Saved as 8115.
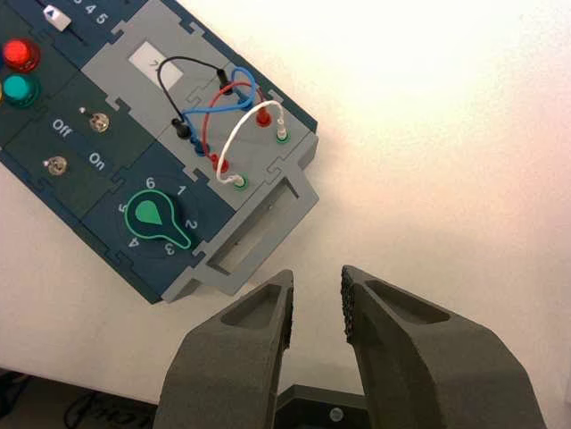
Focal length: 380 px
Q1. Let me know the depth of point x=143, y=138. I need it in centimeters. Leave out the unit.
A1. 34.6

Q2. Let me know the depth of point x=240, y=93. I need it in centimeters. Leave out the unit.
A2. 32.0

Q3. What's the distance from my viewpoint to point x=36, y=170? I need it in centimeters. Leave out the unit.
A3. 34.5

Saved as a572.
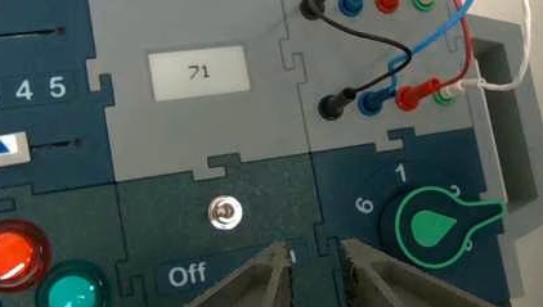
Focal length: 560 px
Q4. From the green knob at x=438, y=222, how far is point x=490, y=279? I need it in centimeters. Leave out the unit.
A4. 5.7

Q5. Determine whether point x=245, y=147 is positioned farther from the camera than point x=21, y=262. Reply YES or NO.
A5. YES.

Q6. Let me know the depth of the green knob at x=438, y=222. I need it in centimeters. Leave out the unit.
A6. 28.0

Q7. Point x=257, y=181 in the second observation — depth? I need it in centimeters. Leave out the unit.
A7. 28.4

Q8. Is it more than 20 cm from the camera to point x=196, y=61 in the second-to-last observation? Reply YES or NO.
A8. YES.

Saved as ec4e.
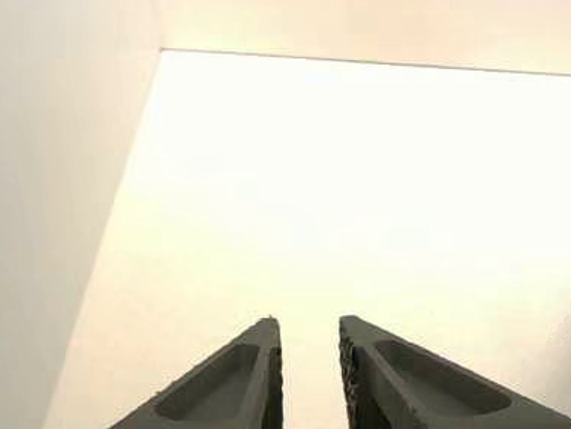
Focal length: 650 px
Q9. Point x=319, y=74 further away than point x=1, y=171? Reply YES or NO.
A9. YES.

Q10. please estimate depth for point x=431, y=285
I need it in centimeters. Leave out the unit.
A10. 55.5

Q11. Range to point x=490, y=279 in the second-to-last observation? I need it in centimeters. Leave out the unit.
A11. 30.5

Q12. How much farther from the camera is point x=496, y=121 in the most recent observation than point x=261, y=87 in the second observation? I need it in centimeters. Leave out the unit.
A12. 36.1

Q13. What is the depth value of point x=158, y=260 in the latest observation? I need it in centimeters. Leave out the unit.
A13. 57.9

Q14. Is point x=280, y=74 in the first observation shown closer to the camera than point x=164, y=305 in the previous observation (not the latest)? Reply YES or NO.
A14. NO.

